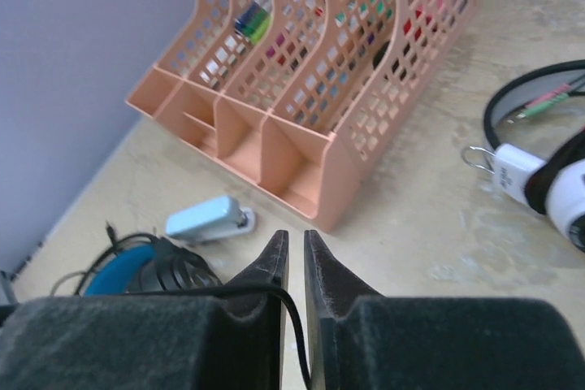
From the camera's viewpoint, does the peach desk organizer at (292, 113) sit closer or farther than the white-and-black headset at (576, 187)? farther
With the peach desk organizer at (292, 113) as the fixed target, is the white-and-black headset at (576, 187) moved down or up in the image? up
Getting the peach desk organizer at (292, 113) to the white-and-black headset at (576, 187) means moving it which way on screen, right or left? right
